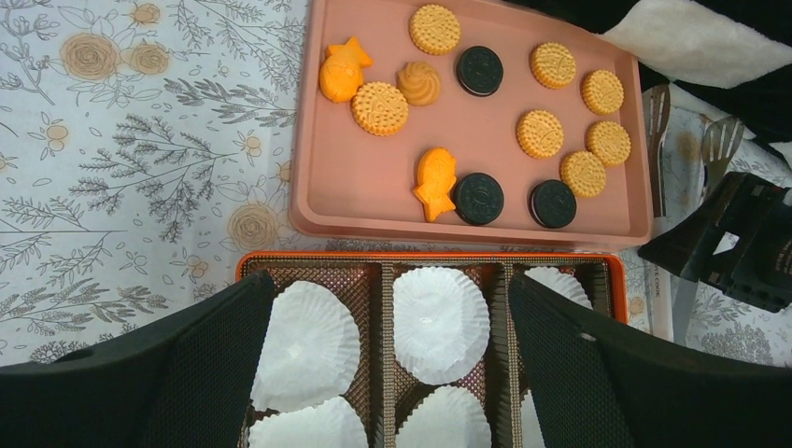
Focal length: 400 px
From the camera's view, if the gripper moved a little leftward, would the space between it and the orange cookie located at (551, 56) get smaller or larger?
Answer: larger
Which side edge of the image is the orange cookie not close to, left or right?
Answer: left
